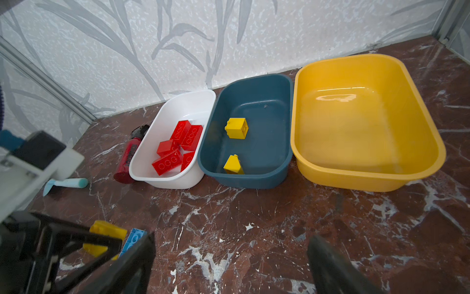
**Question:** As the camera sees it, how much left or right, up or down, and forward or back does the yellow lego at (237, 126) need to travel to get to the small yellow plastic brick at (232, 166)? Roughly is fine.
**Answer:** Left by 1 centimeter; down by 8 centimeters; back by 6 centimeters

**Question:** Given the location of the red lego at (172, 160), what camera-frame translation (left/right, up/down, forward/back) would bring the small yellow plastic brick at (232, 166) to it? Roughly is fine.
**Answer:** Left by 14 centimeters; up by 0 centimeters; forward by 8 centimeters

